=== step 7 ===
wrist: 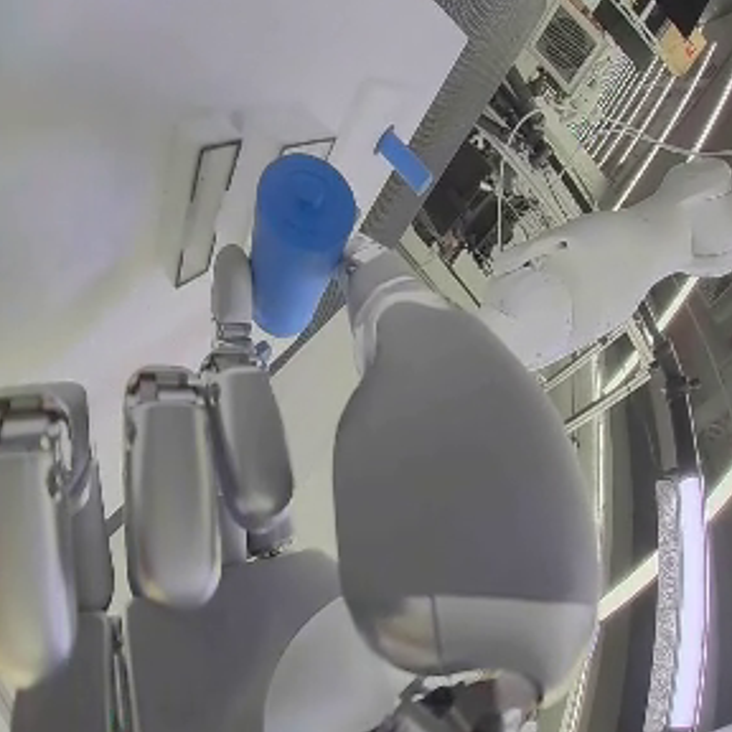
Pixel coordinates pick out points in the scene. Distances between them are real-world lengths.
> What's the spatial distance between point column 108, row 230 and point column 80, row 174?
about 2.4 centimeters
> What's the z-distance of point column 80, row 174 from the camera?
about 6.6 centimeters
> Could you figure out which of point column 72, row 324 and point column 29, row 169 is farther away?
point column 72, row 324
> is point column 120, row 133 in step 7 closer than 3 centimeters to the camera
no
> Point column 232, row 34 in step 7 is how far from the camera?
about 8.0 centimeters
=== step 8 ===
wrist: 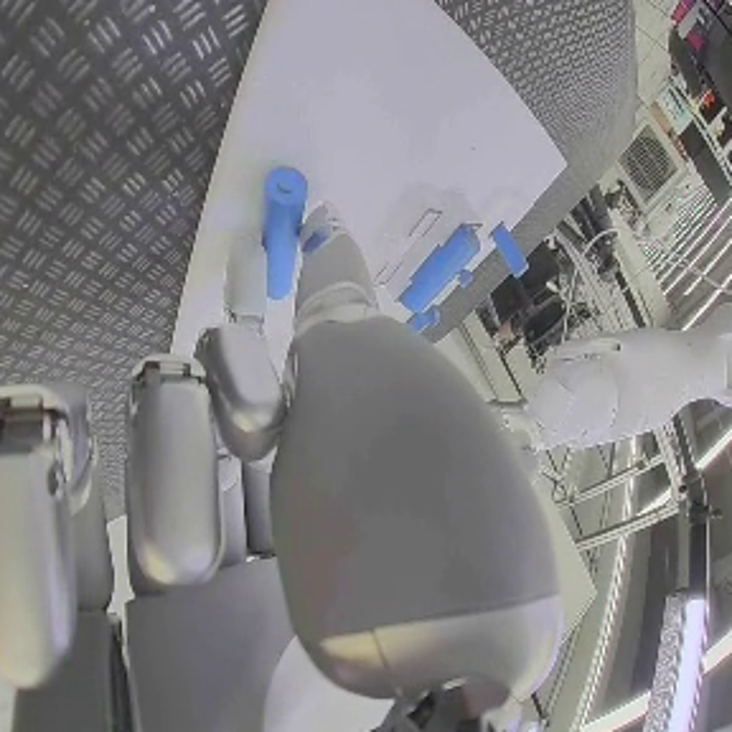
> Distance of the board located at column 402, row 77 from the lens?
about 10.9 centimeters
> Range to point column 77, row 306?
about 9.2 centimeters
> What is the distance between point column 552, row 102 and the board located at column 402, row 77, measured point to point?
about 16.8 centimeters
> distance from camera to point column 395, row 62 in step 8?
about 10.2 centimeters
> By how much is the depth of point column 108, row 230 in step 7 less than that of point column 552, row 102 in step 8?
11.6 centimeters
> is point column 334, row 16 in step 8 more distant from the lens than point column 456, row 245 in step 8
no
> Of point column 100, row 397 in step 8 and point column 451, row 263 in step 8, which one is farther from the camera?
point column 451, row 263 in step 8
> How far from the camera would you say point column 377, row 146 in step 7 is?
about 23.1 centimeters
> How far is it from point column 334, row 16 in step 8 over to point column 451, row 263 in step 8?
about 15.7 centimeters
